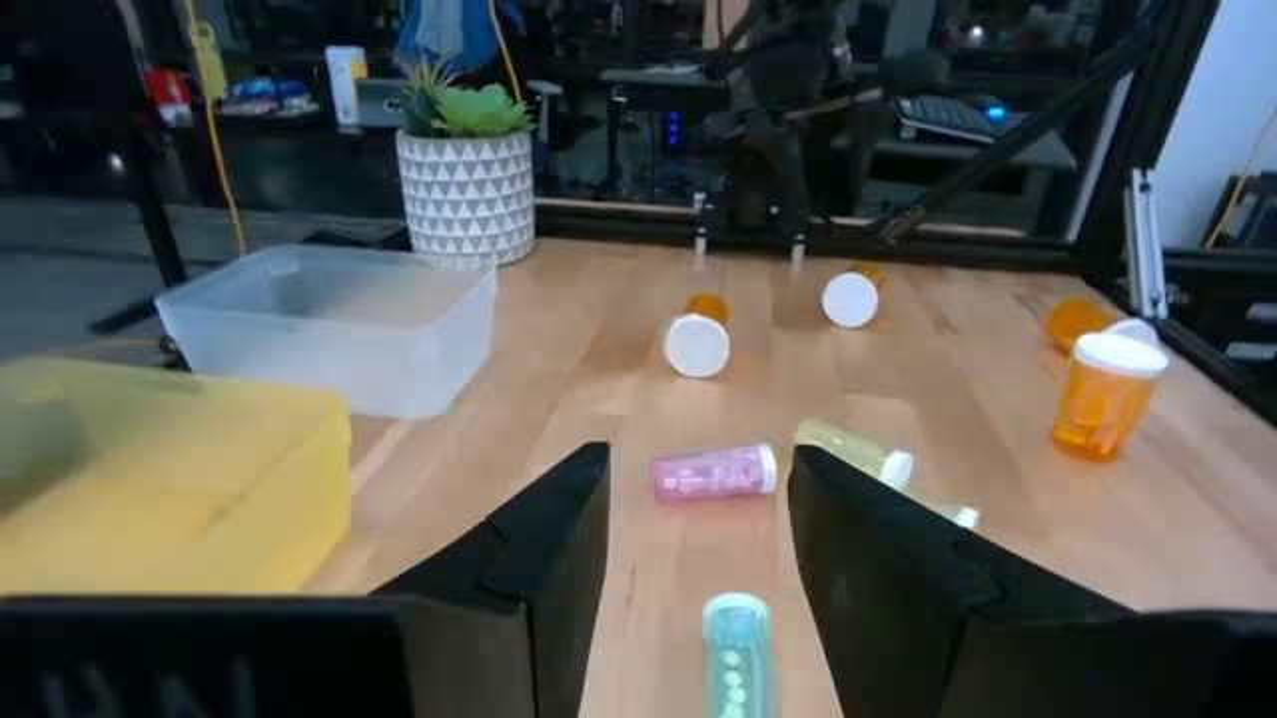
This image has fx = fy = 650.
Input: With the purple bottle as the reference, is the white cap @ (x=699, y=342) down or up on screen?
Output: Up.
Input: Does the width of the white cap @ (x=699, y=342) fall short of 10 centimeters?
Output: Yes.
